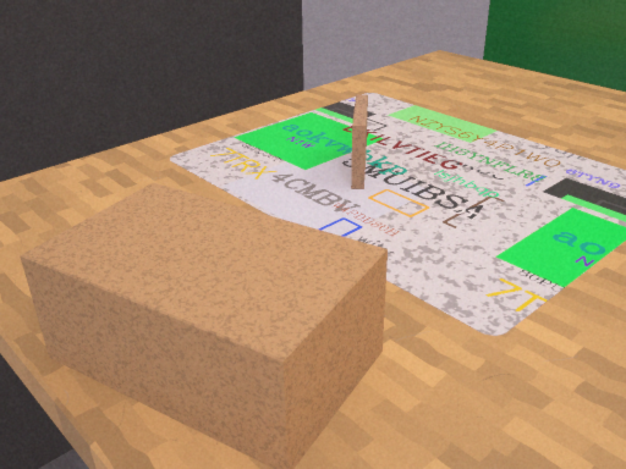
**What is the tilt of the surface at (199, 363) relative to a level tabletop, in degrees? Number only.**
90

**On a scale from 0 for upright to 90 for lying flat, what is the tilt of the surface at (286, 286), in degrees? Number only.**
90

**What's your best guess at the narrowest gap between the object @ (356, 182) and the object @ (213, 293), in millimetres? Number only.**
173

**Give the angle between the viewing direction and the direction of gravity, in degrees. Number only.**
60

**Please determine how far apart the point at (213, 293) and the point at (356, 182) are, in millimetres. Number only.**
264

